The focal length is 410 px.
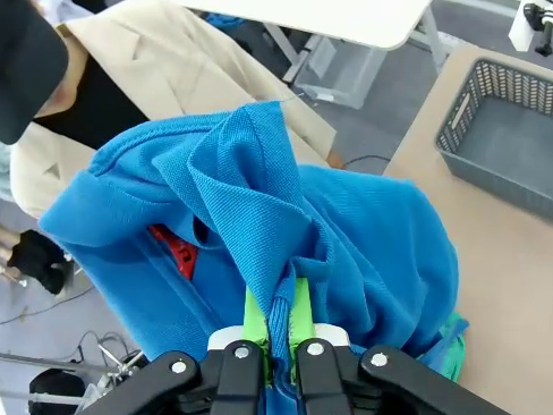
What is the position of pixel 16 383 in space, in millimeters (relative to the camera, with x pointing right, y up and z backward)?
(-2137, -1449, -2681)

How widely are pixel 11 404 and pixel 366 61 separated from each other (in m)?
3.63

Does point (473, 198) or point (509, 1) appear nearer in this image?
point (473, 198)

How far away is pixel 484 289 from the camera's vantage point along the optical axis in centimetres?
67.6

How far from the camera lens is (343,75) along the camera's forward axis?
1.98 metres

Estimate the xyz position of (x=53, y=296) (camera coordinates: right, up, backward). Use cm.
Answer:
(-171.0, -68.9, -279.8)

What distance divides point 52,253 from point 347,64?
230.9cm

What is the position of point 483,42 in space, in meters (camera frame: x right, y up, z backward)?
(1.066, 0.851, -1.826)

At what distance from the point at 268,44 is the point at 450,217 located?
1.66 meters

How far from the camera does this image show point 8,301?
317.8cm

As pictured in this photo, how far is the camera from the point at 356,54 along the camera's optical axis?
197.5 cm

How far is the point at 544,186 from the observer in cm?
66.9

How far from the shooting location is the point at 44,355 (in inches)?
105.18

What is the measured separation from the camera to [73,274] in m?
2.74

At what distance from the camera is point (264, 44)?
209.9cm

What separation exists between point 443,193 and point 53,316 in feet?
9.67

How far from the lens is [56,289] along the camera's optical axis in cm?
268.2

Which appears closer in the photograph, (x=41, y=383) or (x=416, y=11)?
(x=416, y=11)

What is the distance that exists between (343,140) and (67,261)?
7.088 feet

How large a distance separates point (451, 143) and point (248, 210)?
0.73m

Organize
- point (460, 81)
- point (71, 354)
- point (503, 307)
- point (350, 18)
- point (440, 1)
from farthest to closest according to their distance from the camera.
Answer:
point (71, 354) > point (440, 1) > point (350, 18) > point (460, 81) > point (503, 307)

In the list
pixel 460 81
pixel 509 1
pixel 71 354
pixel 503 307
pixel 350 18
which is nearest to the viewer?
pixel 503 307

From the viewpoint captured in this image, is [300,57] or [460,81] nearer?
[460,81]
